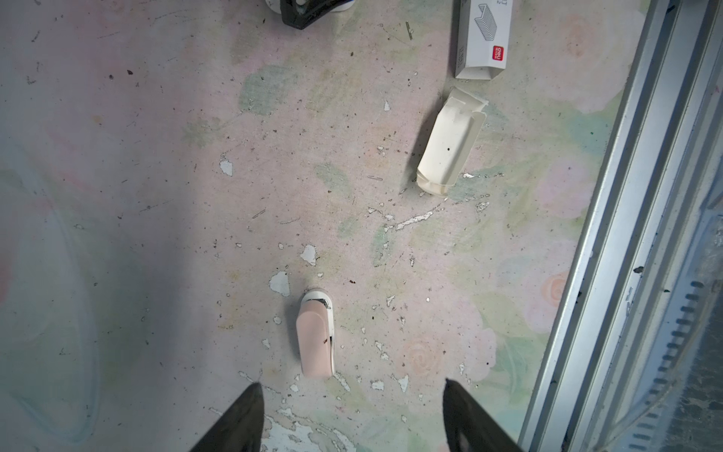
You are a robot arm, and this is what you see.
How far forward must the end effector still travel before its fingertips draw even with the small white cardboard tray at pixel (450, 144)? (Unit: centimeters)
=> 14.3 centimeters
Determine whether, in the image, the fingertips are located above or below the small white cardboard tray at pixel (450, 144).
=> Below
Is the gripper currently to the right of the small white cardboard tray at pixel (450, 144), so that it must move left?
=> No
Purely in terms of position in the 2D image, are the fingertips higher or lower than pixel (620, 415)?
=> Higher
